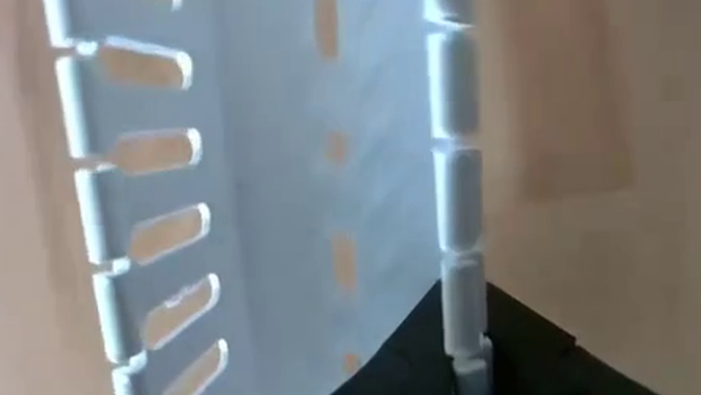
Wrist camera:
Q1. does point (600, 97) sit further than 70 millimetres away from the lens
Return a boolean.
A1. True

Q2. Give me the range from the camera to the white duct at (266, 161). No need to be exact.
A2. About 161 millimetres.

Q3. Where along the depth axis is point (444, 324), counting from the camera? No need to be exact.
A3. About 78 millimetres.

